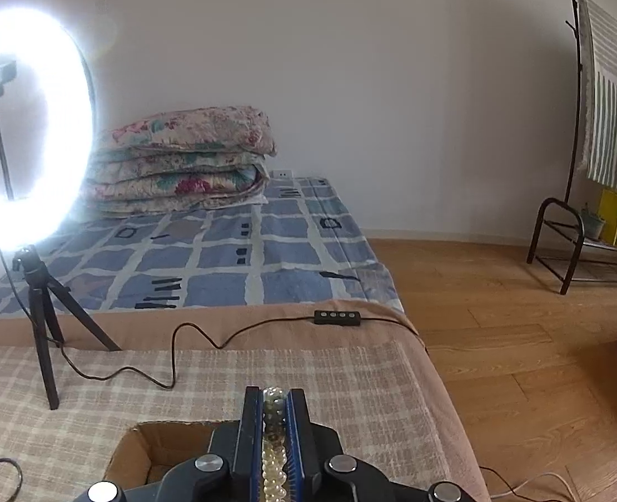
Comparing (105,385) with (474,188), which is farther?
(474,188)

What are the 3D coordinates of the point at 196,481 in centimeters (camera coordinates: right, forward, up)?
(-2.3, 5.7, -4.8)

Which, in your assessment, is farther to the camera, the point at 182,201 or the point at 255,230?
the point at 182,201

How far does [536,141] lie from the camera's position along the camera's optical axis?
4.971ft

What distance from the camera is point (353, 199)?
1.612m

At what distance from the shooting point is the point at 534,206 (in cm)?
166.4

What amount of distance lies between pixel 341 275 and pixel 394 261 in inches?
33.85

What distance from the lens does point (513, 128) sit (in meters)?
1.488

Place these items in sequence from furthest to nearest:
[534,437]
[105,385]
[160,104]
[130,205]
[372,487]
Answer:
[160,104]
[130,205]
[534,437]
[105,385]
[372,487]

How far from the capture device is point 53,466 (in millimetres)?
229

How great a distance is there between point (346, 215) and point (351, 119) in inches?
25.62

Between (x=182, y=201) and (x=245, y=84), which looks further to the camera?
(x=245, y=84)

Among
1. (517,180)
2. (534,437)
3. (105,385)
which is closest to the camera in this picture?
(105,385)

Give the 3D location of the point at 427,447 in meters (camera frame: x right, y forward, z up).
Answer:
(0.125, 0.286, -0.188)

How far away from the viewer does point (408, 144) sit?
1521 millimetres

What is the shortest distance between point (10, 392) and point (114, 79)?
1.450 metres

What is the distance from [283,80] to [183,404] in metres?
1.382

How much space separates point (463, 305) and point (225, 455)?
1.253 m

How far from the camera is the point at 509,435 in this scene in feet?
2.093

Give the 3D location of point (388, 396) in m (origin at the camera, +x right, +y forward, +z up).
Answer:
(0.095, 0.359, -0.162)

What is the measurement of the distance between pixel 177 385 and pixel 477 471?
0.364 m

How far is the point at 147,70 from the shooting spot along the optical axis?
49.74 inches

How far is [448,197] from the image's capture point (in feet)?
5.376
